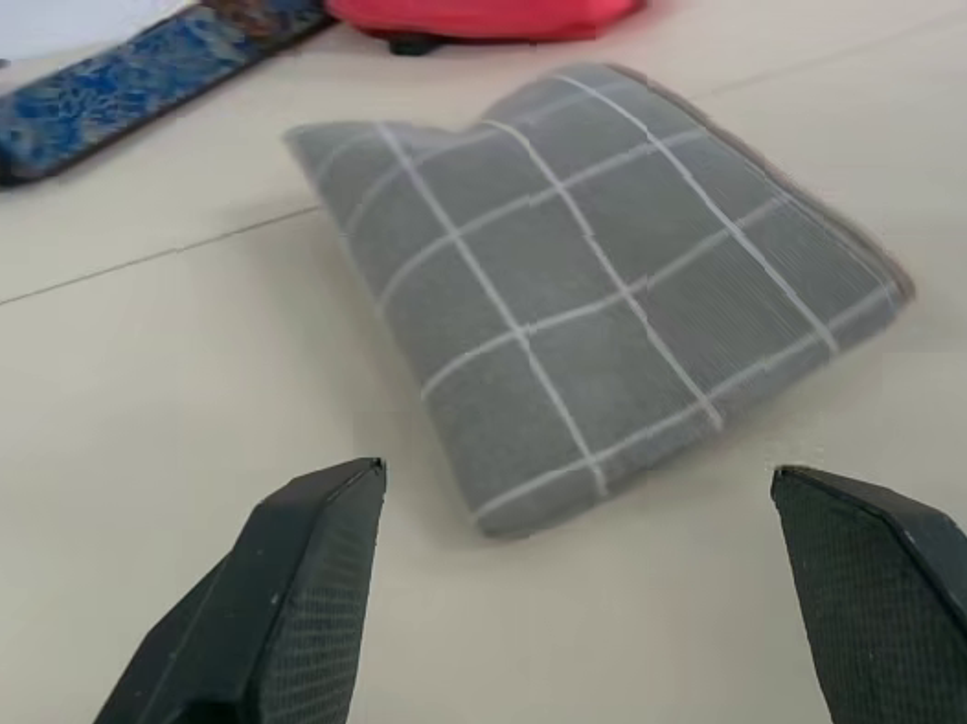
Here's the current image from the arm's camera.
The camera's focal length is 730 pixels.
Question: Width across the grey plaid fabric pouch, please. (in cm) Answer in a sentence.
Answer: The real-world width of the grey plaid fabric pouch is close to 12.9 centimeters.

